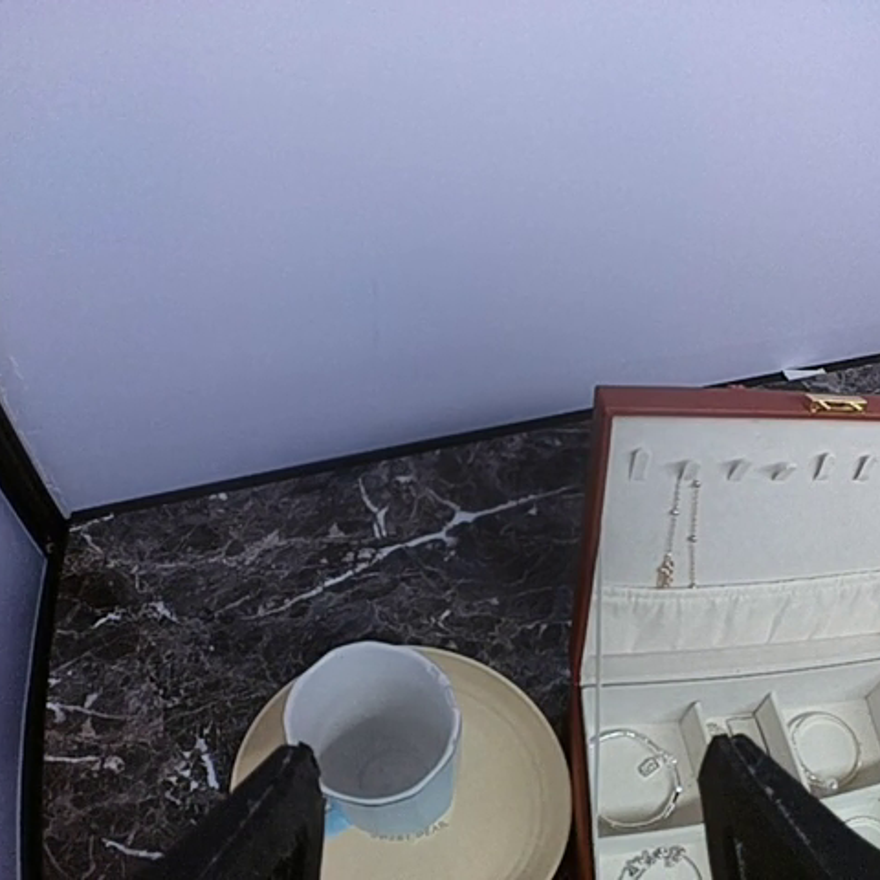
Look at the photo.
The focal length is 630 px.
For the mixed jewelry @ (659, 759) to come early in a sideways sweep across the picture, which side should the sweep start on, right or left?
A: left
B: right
B
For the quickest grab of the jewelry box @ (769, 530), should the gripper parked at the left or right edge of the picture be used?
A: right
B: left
A
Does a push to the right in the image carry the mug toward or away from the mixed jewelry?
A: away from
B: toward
B
